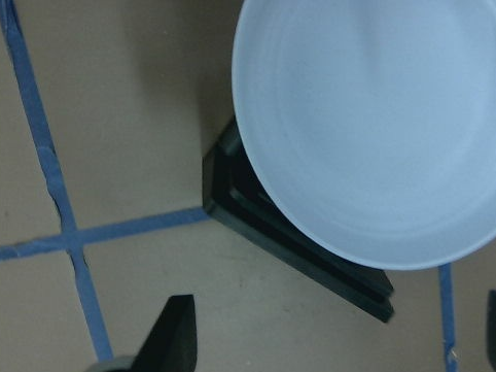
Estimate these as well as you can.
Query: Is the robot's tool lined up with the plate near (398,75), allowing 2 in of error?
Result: No.
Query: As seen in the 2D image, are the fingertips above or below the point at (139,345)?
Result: The fingertips appear above the point at (139,345) in the 2D image.
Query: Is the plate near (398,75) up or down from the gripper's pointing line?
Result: Shift up.
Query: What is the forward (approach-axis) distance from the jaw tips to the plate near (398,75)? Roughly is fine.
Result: Still 5 in.
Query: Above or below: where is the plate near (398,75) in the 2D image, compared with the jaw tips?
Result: The plate near (398,75) appears above the jaw tips in the 2D image.
